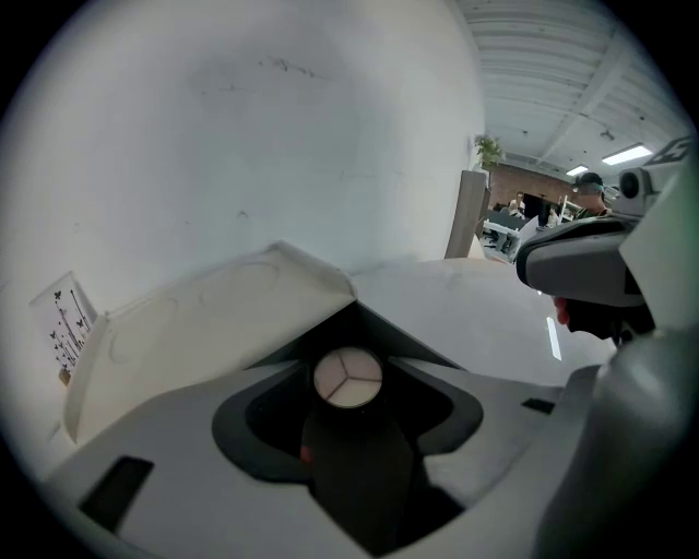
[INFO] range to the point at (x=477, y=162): 0.750 metres
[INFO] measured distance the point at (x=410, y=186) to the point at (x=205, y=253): 0.442 metres
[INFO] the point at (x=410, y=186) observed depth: 0.376 metres
